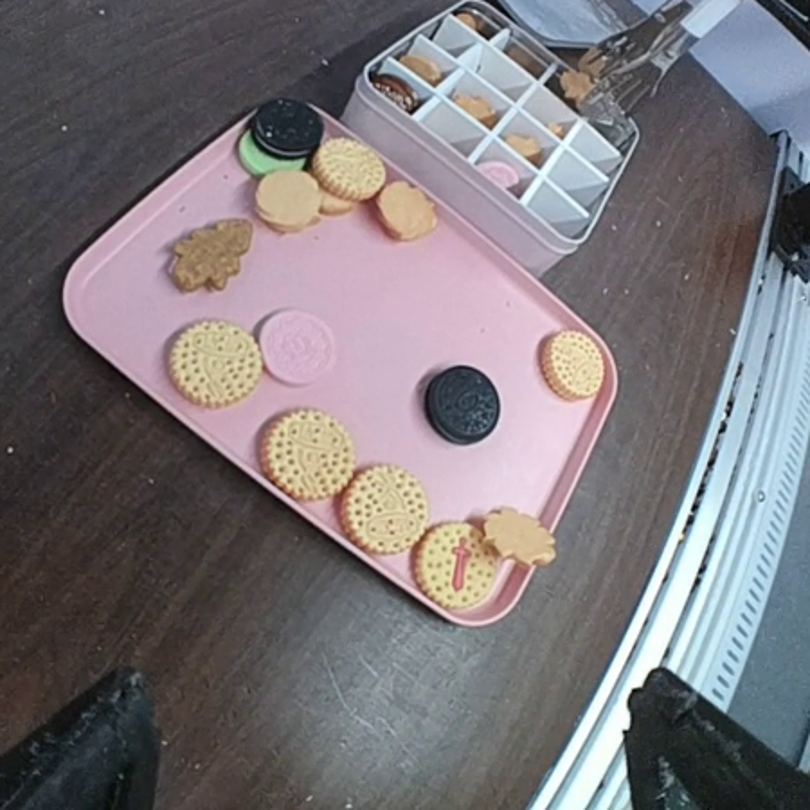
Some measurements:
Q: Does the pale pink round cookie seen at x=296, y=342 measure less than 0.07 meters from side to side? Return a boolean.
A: True
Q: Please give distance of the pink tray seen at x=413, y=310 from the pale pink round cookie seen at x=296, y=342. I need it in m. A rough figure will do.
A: Roughly 0.08 meters in a straight line.
